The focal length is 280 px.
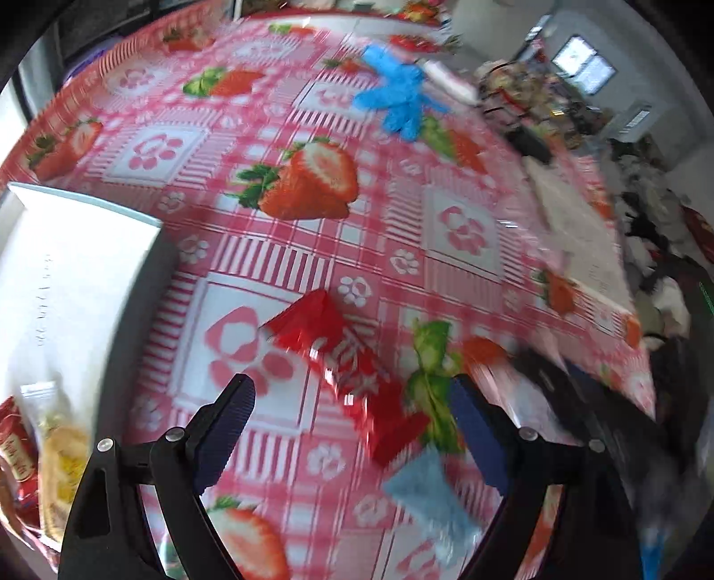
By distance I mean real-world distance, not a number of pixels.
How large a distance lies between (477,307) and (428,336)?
0.159ft

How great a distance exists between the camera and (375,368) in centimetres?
13.6

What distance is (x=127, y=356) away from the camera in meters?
0.094

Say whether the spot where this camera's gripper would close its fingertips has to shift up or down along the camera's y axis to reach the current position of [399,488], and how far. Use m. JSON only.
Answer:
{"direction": "down", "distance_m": 0.061}

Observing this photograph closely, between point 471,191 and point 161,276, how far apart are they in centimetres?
24.4

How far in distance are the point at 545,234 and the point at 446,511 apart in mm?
243

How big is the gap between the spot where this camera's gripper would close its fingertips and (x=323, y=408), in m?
0.022

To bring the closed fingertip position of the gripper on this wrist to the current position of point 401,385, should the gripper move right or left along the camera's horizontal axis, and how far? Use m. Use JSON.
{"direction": "right", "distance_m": 0.028}

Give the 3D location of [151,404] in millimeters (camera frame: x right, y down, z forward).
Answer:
(-101, 51, 105)

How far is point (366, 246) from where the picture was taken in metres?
0.165

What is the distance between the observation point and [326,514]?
112 mm

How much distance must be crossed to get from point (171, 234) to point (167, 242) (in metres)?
0.032

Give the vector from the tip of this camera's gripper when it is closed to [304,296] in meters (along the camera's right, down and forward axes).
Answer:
(-0.024, -0.039, 0.014)

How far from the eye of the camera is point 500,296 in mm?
185

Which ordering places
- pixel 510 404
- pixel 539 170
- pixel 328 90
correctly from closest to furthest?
pixel 510 404 → pixel 328 90 → pixel 539 170

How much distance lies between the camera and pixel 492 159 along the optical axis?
0.826 ft

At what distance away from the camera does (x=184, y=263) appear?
0.131m

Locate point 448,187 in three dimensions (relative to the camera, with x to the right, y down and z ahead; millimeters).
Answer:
(83, -99, 207)

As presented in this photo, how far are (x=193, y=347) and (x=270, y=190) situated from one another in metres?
0.106

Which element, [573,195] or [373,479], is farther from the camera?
[573,195]

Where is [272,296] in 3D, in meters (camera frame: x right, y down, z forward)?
(-0.041, -0.004, 0.140)

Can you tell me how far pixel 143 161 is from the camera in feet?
0.463

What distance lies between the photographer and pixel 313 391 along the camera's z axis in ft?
0.431

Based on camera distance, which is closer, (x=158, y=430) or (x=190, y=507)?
(x=190, y=507)

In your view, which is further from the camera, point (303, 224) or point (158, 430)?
point (303, 224)

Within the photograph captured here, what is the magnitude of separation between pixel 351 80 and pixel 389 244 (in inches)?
8.85

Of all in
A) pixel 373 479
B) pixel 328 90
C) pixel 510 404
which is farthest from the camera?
pixel 328 90
